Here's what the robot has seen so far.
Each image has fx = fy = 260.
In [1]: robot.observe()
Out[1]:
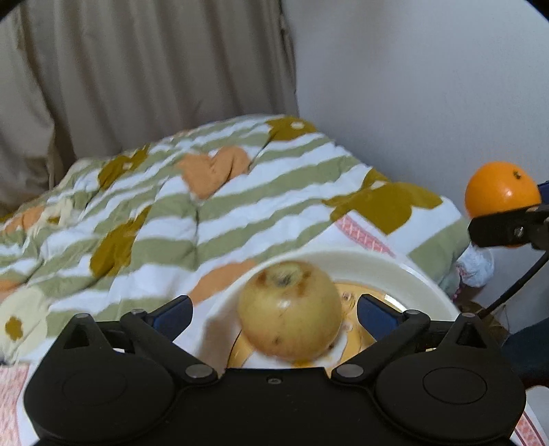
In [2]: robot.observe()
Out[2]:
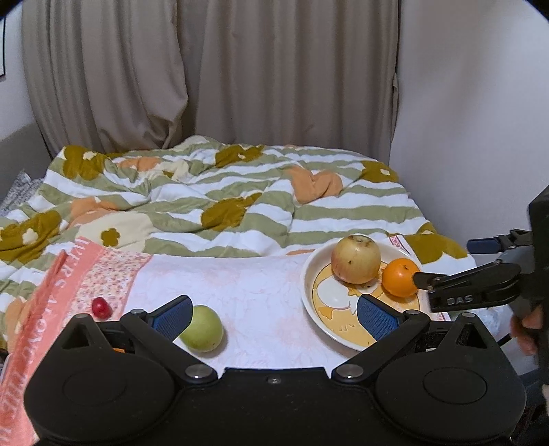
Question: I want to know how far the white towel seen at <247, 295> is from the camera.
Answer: 0.350 m

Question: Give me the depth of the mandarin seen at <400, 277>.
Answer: 0.320 m

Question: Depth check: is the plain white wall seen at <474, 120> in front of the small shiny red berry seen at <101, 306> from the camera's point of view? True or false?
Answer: false

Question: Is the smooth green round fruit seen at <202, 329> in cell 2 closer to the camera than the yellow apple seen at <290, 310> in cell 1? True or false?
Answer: false

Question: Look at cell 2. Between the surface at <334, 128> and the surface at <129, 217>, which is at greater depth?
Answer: the surface at <334, 128>

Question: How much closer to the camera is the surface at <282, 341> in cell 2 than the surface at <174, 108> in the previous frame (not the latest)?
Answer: 0.703 m

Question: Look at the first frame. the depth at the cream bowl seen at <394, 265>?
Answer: 0.196 m

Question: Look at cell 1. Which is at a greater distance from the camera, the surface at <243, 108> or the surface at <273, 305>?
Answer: the surface at <243, 108>

